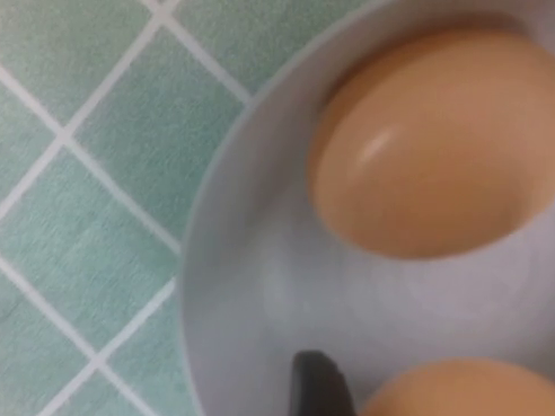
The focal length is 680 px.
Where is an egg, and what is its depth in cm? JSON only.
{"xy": [435, 153], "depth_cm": 12.7}
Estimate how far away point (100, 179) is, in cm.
18.7
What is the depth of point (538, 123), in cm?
12.5
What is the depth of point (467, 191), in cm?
12.9
